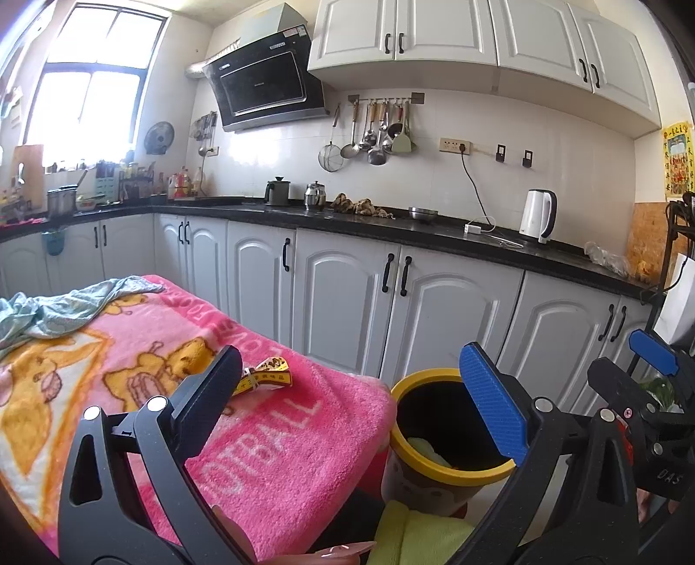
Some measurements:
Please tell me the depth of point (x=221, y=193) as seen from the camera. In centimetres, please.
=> 186.0 cm.
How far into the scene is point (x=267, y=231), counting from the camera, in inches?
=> 40.4 in.
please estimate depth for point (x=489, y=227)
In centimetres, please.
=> 107.0 cm.
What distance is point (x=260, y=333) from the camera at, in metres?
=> 1.180 m.
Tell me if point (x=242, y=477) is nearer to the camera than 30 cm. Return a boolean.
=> True
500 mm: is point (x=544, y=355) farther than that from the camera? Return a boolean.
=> True
